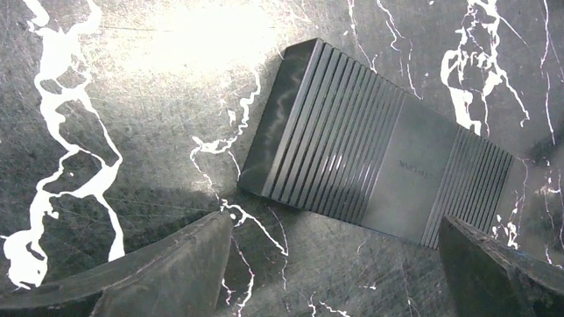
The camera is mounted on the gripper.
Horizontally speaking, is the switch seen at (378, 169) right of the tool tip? yes
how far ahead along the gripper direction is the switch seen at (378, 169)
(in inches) 1.1 inches along the approach axis.
